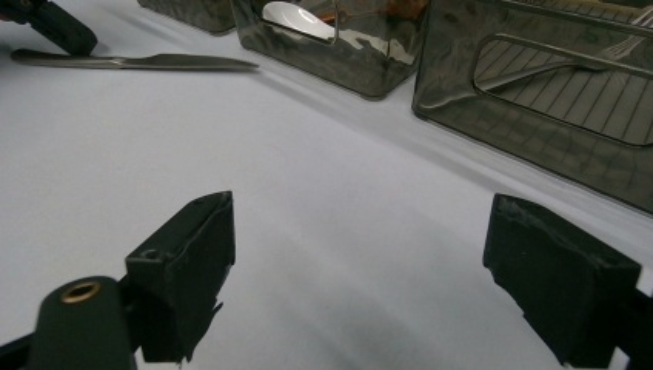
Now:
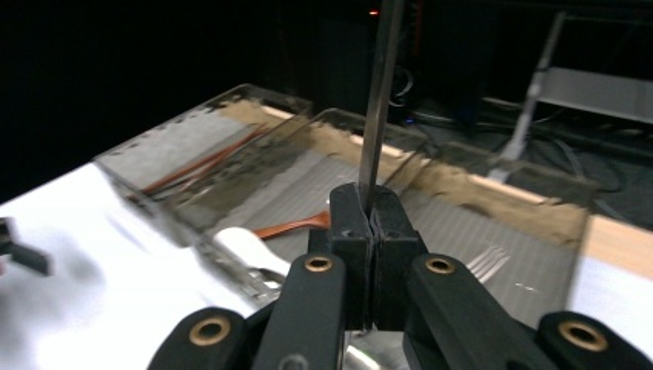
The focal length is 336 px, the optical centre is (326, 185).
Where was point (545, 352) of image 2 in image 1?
on the gripper
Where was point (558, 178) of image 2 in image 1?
out of view
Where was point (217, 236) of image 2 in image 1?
[265, 7]
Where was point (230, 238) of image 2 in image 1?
[283, 10]
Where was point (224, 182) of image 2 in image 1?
out of view
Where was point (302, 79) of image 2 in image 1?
out of view
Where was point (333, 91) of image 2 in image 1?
out of view
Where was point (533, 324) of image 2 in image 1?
out of view
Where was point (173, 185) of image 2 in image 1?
out of view
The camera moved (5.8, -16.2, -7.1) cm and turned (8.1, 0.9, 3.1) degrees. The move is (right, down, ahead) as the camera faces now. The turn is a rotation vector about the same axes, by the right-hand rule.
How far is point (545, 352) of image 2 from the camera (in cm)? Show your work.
In image 1: it moves with the camera, so can't triangulate
Estimated depth ≈ 5.5 cm
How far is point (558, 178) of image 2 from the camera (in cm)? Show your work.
In image 1: out of view, so can't triangulate
Estimated depth ≈ 33.4 cm
